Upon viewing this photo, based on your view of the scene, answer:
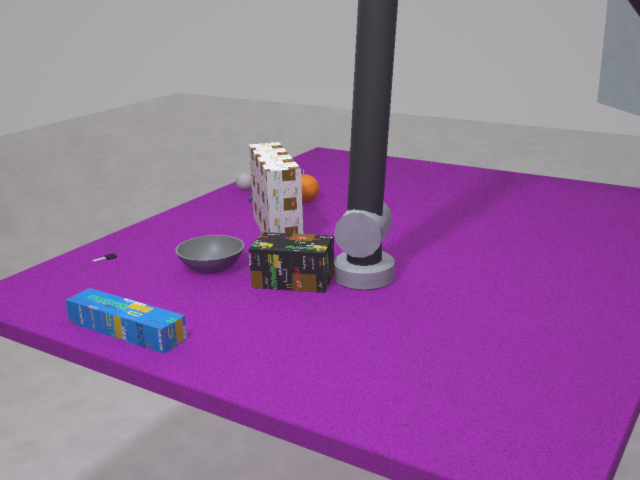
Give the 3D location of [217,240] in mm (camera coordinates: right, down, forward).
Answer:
(-181, 1, 1335)

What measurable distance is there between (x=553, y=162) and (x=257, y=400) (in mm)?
4153

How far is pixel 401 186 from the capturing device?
1.702 meters

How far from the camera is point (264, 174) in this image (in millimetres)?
1325

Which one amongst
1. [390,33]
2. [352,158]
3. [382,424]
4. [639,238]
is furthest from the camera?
[639,238]

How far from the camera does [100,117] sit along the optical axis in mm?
6416

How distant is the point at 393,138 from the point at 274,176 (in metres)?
4.203

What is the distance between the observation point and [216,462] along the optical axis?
2.050 m

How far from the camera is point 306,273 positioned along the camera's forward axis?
1.184 m

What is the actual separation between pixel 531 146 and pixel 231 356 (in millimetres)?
4434

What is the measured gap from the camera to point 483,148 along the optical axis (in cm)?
508.3

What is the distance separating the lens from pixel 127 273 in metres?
1.286

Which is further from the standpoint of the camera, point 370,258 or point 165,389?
point 370,258

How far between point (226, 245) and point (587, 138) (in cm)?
447.2

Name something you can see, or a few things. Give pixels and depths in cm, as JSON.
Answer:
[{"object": "bowl", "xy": [210, 251], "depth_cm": 133.1}]

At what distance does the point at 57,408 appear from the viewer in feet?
7.600

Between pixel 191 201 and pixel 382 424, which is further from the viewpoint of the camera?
pixel 191 201

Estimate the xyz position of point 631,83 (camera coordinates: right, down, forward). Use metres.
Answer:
(2.434, -1.223, 5.917)
